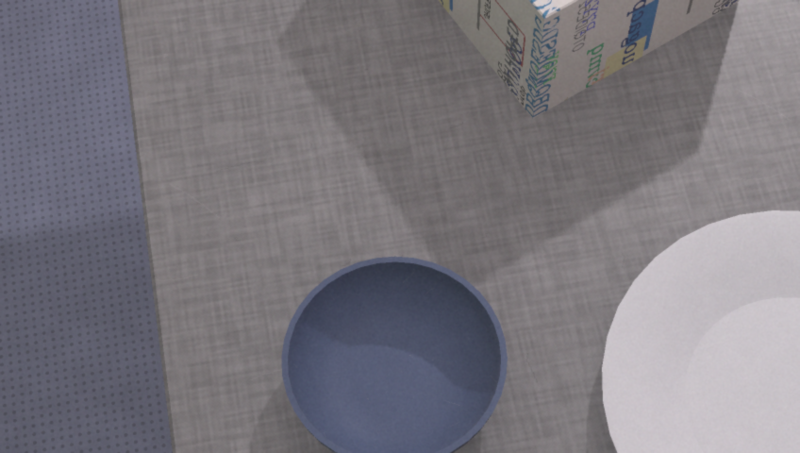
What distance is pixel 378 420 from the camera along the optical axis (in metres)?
0.742

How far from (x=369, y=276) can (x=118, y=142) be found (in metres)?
1.135

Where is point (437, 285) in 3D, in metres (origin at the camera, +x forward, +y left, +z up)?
(0.755, -0.018, -0.029)

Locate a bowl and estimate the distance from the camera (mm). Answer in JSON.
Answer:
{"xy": [394, 359], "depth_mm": 756}

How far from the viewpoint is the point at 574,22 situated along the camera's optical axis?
2.494 ft

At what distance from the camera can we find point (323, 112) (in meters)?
0.827

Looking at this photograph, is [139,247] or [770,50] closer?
[770,50]

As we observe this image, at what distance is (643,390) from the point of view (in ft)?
2.420

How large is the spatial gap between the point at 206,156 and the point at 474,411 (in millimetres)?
206

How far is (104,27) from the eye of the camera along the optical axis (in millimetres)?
1913

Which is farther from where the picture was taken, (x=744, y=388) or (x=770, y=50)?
(x=770, y=50)

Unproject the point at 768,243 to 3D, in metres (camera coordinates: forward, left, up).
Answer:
(0.771, -0.186, -0.009)

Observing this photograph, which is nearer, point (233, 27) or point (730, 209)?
point (730, 209)

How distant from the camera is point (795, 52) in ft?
2.756

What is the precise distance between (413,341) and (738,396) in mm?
161

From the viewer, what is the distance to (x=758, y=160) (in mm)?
809

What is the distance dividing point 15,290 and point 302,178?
102.2 centimetres

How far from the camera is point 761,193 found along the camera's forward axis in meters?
0.800
